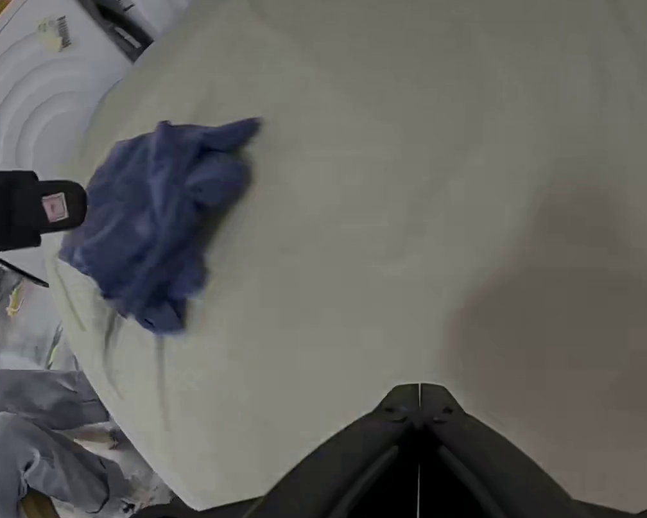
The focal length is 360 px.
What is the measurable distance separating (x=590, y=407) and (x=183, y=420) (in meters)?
0.257

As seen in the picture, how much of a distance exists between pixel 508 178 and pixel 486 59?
0.340ft

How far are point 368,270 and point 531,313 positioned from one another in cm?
9.1

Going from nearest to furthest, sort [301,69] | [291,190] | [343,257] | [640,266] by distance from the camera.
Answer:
[640,266]
[343,257]
[291,190]
[301,69]

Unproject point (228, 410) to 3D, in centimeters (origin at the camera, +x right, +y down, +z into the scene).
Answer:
(-6.6, 9.8, 22.6)

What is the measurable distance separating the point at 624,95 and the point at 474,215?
0.127 m

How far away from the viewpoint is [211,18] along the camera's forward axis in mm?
533

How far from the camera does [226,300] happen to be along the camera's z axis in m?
0.255

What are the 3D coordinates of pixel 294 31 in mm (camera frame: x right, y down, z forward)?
(-44, -245, 352)

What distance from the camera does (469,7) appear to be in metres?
0.240

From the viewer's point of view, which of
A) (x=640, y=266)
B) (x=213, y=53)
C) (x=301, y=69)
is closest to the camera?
(x=640, y=266)

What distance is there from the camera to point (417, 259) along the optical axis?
18.9 centimetres

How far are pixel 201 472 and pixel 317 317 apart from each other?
145 mm

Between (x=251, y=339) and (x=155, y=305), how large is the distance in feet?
0.332

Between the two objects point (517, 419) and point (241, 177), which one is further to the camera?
point (241, 177)

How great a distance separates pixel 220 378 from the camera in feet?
0.780

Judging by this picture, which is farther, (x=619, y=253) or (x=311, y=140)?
(x=311, y=140)

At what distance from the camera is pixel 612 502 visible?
10.3 centimetres

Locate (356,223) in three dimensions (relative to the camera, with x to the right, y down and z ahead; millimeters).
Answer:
(19, -21, 217)

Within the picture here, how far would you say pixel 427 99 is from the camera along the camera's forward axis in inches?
8.78

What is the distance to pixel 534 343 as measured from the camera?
0.145 m

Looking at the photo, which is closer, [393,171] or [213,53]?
[393,171]

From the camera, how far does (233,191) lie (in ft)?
0.943
